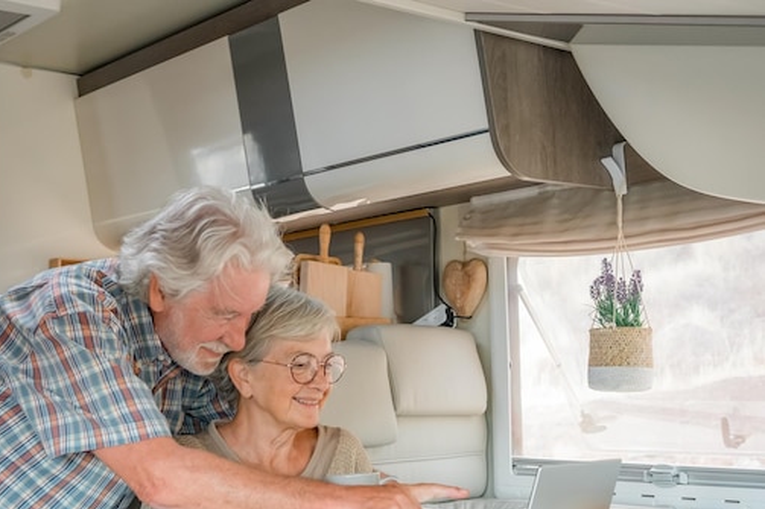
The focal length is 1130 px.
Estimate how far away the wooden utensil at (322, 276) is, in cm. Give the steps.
Opposite edges: (328, 224), (326, 306)
Actual span ≈ 23.1 cm
Apparent span = sqrt((328 - 326)^2 + (306 - 224)^2) = 82 px
Distance from the camera = focal length * actual span / apparent span = 1130 * 23.1 / 82 = 318.3 cm
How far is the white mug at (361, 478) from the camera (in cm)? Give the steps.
Opposite edges: (328, 482), (394, 476)
Actual span ≈ 10.5 cm
Apparent span = sqrt((394 - 328)^2 + (482 - 476)^2) = 66 px
Distance from the camera = focal length * actual span / apparent span = 1130 * 10.5 / 66 = 179.8 cm
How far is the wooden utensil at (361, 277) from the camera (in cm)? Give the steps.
Opposite edges: (361, 231), (363, 320)
Actual span ≈ 26.2 cm
Apparent span = sqrt((363 - 361)^2 + (320 - 231)^2) = 89 px
Distance from the camera = focal length * actual span / apparent span = 1130 * 26.2 / 89 = 332.7 cm
